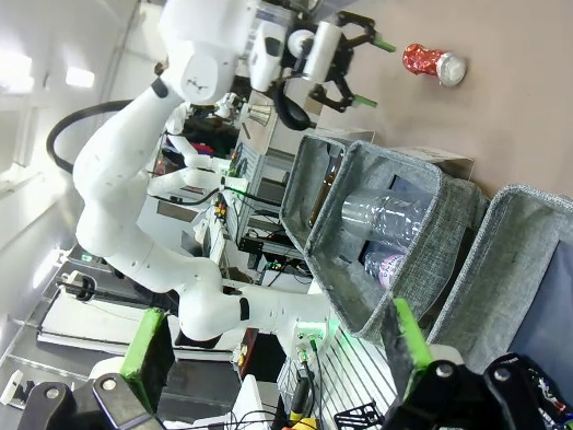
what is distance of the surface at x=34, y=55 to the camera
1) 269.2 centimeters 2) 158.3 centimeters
1
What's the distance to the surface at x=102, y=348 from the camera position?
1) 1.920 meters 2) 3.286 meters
2
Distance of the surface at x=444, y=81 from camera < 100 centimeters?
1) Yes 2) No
1
